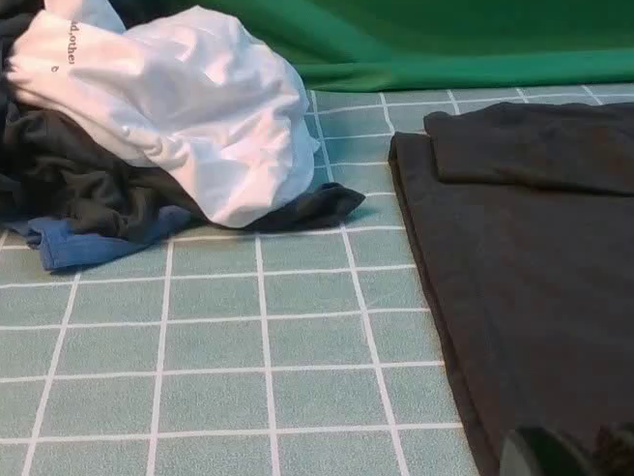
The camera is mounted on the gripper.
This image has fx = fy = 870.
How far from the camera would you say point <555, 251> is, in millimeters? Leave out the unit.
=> 457
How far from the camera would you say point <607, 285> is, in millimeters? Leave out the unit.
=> 427
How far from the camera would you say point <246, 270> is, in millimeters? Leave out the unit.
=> 445
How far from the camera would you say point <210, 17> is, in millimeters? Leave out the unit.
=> 524
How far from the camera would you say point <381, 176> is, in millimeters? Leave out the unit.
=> 536
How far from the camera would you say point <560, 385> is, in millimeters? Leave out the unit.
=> 367
